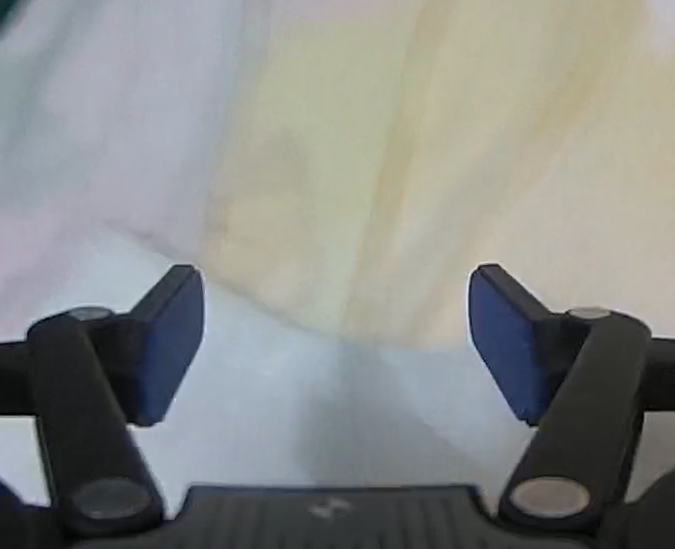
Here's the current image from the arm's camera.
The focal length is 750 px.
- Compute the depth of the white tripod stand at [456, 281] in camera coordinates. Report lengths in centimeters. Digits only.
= Not in the image
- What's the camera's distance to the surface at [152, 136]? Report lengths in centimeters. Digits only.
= 37
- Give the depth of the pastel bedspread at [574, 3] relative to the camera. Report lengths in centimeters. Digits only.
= 30
